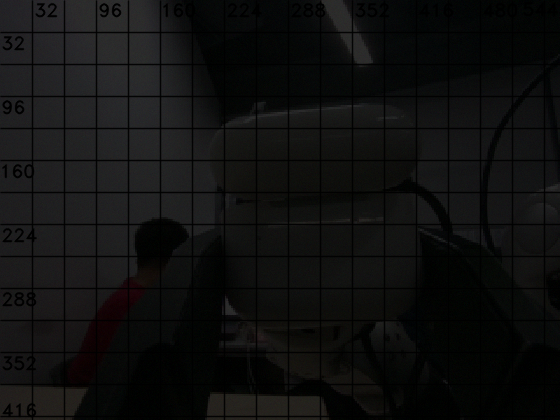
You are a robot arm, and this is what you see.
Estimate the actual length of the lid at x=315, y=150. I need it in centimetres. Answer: 5.1
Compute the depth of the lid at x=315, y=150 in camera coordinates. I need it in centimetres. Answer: 8.1
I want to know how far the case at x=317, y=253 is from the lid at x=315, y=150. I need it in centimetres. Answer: 2.5
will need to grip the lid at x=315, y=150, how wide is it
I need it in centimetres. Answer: 2.1
